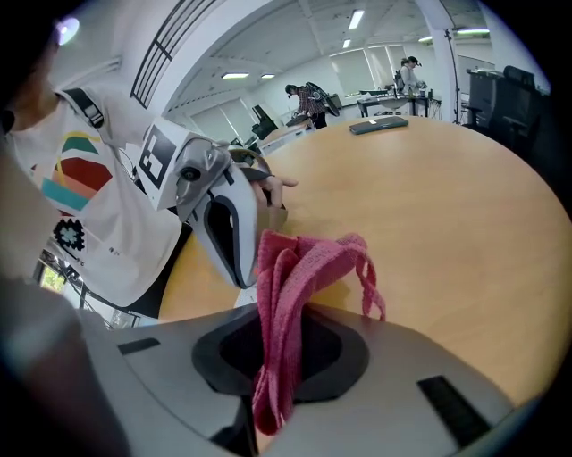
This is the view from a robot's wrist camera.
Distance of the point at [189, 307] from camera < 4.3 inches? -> No.
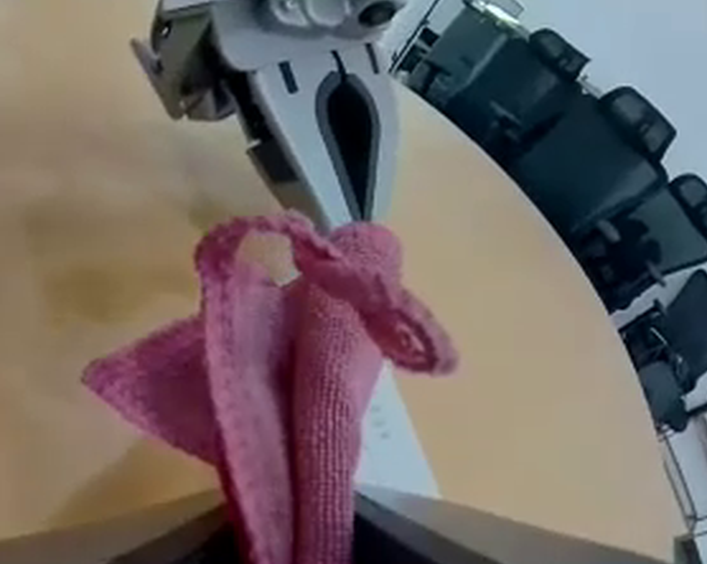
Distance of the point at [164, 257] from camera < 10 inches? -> Yes.
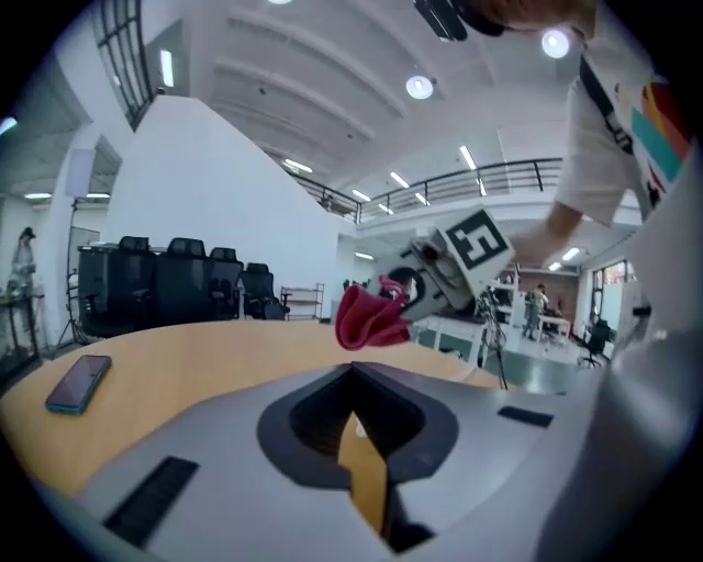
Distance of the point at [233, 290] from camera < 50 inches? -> No.
